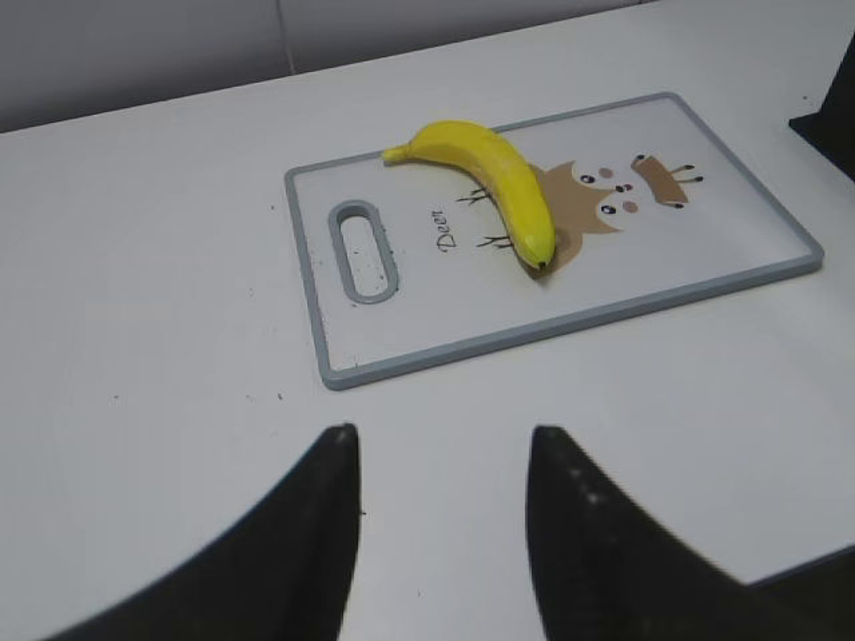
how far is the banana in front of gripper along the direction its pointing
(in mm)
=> about 424 mm
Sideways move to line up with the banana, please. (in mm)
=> right by 26 mm
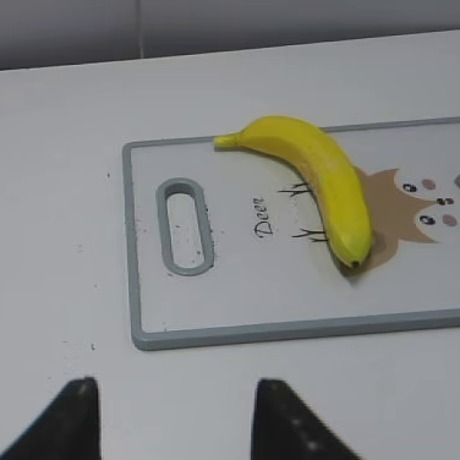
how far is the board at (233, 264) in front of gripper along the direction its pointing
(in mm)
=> about 322 mm
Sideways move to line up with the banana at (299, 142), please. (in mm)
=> right by 107 mm
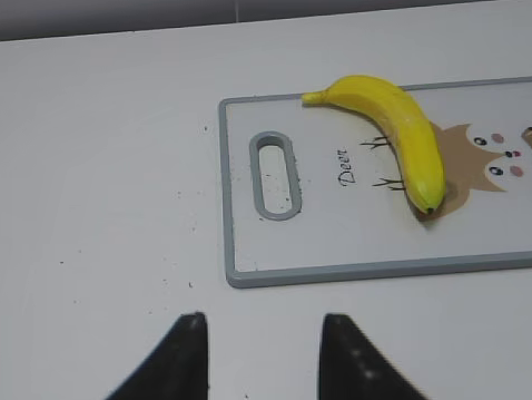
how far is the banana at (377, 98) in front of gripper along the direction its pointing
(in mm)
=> about 404 mm
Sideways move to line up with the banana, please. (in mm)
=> right by 109 mm
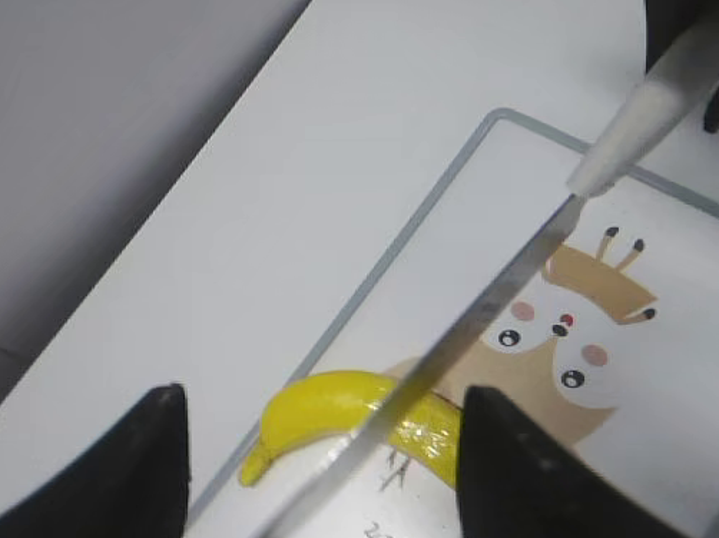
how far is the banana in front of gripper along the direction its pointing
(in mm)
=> about 217 mm
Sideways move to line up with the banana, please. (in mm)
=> right by 4 mm
